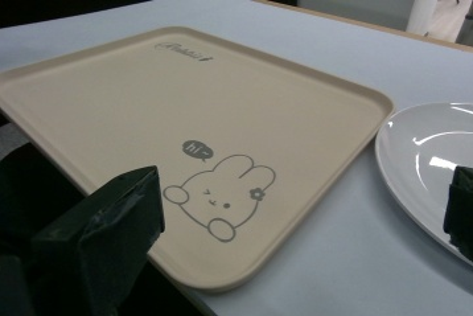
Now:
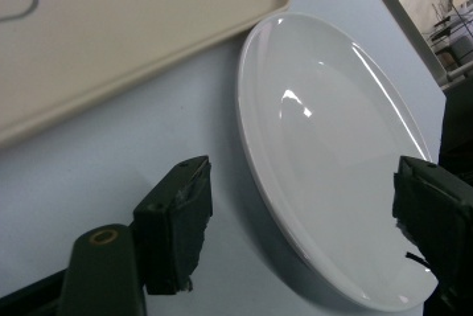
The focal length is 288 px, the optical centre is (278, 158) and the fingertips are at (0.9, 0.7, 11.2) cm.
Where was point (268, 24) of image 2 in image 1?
[384, 129]
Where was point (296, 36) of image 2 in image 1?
[409, 125]
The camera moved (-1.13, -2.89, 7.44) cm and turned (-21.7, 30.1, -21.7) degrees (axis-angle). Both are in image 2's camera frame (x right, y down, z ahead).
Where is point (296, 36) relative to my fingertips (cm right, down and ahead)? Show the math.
Same point in image 1: (409, 125)
Lens distortion: small
With the camera's turn undone = (409, 125) rotated by (21.7, -30.1, 21.7) degrees = (279, 38)
Parallax in x = 279 - 296 = -17 px
Pixels from centre = 279 - 278 = 1 px
Depth = (focal length × move right - pixels from centre × move ahead) / parallax = (288 × (-1.13) - 1 × 7.44) / (-17) = (-325.44 - 7.44) / (-17) = -332.88 / (-17) = 19.6 cm
Right of the camera = (x - centre x) × depth / focal length = (296 - 278) × 19.6 / 288 = 1.2 cm
Down from the camera = (y - centre y) × depth / focal length = (36 - 158) × 19.6 / 288 = -8.3 cm
From the fingertips = (right, down, depth) - fingertips = (1.2, -8.3, 19.6) - (0.9, 0.7, 11.2) = (0.3, -9.0, 8.4) cm
Would closing now pinch that exact spot? no
